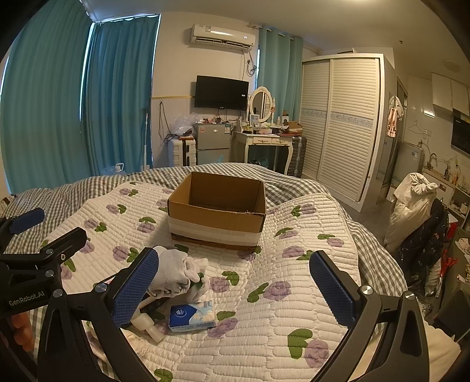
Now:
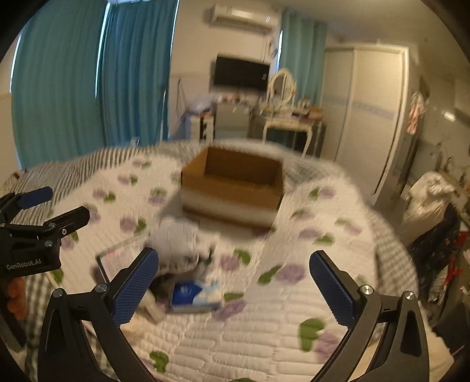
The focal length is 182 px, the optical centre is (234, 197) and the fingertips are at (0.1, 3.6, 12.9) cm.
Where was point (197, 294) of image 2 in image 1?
[192, 315]
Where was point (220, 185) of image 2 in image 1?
[205, 210]
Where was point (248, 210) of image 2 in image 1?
[233, 233]
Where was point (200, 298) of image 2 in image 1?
[195, 318]
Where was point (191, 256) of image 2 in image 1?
[183, 281]
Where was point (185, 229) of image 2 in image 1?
[175, 255]
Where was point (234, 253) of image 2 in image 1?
[223, 275]
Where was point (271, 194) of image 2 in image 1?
[255, 216]
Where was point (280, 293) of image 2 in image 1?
[268, 309]
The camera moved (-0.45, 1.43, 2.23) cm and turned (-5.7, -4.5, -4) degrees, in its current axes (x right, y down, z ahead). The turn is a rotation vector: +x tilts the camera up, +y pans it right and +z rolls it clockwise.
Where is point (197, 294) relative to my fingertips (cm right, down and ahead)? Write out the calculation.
In image 1: (192, 315)
Lens distortion: too large to triangulate
Depth ≈ 22.4 cm
Right of the camera ≈ -5.2 cm
Down from the camera ≈ 13.6 cm
Offset = (right, down, depth) − fingertips = (-5.2, 13.6, 22.4) − (0.1, 3.6, 12.9) = (-5.3, 10.0, 9.5) cm
Is that point where the fingertips would close? no
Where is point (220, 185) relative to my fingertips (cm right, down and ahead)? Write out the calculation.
In image 1: (205, 210)
Lens distortion: small
Corrected for the turn = (205, 210) rotated by (5.7, 4.5, 4) degrees = (219, 190)
Parallax in y = 190 − 185 = 5 px, too small to triangulate
Depth ≈ 35.3 cm
Right of the camera = (x − centre x) × depth ÷ focal length = (220 − 234) × 35.3 ÷ 182 = -2.7 cm
Down from the camera = (y − centre y) × depth ÷ focal length = (185 − 197) × 35.3 ÷ 182 = -2.3 cm
Offset = (right, down, depth) − fingertips = (-2.7, -2.3, 35.3) − (0.1, 3.6, 12.9) = (-2.8, -5.9, 22.4) cm
Is that point where the fingertips would close? no
